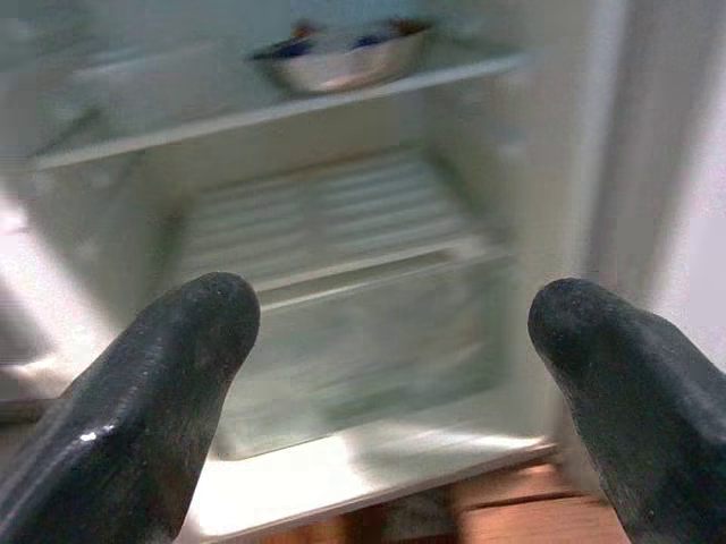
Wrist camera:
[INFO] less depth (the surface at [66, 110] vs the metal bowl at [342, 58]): metal bowl at [342, 58]
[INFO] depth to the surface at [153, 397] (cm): 6.2
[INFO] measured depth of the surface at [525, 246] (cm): 46.3
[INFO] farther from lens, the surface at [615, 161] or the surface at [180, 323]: surface at [615, 161]
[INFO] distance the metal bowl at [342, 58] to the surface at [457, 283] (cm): 26.1
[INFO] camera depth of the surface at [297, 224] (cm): 53.6
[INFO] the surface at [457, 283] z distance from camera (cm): 50.2
